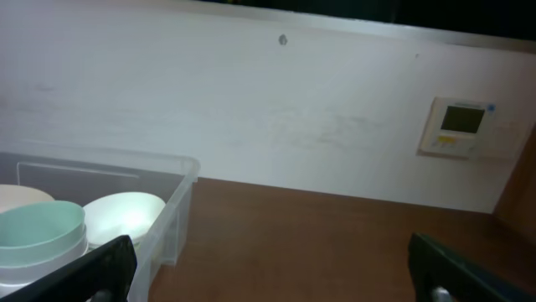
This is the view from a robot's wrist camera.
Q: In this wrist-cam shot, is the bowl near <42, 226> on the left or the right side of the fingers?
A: Left!
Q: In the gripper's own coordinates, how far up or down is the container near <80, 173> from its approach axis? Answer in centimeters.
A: It's 14 cm down in the gripper's frame.
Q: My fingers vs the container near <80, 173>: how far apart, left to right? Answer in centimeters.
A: Roughly 29 cm left for the container near <80, 173>.
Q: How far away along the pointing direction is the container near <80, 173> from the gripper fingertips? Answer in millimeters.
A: About 299 mm along the axis.
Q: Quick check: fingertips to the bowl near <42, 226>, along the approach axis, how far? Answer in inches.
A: 6 in ahead.
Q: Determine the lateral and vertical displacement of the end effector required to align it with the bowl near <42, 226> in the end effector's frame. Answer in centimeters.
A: Move the gripper 23 cm left and 11 cm down.
